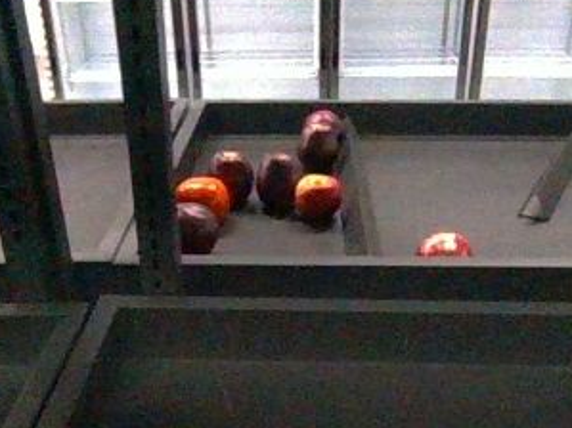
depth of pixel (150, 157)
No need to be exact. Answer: 82cm
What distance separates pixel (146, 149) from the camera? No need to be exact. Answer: 82cm
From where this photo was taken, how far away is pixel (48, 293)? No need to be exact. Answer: 83cm
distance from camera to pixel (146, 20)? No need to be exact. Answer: 77cm
